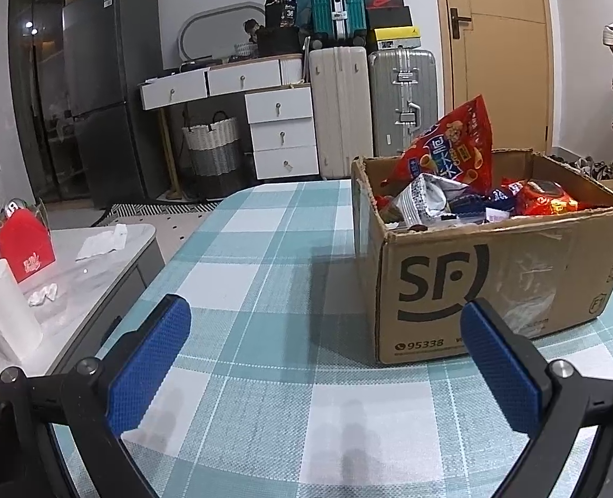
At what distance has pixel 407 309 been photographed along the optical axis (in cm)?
17.6

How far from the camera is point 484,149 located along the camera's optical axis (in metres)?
0.212

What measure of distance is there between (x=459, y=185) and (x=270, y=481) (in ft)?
0.762

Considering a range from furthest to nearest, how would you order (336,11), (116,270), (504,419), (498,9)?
(498,9), (336,11), (116,270), (504,419)

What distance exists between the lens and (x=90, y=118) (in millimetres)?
1531

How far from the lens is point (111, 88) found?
1438 mm

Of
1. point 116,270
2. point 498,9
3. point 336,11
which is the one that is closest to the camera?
point 116,270

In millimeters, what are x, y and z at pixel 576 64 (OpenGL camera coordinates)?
(1940, 1250, -1439)

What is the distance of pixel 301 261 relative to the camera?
0.325 m

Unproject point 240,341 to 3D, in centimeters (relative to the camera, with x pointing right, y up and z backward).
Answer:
(-5.0, -7.0, -23.4)

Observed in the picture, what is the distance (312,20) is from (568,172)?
5.149 feet

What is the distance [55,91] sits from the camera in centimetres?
147.4

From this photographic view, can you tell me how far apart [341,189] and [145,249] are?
40.9 centimetres

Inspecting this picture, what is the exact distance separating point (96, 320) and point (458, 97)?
225.7 cm

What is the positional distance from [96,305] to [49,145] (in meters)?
2.106

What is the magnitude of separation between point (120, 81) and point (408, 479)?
1.967 m

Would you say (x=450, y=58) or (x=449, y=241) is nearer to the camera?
(x=449, y=241)

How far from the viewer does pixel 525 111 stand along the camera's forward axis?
1847 mm

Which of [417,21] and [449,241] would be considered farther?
[417,21]

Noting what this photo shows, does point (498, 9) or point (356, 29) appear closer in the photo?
point (356, 29)

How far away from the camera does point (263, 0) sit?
1560 mm

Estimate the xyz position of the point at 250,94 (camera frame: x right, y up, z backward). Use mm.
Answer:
(-291, 761, -1477)

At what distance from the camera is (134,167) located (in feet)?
5.484
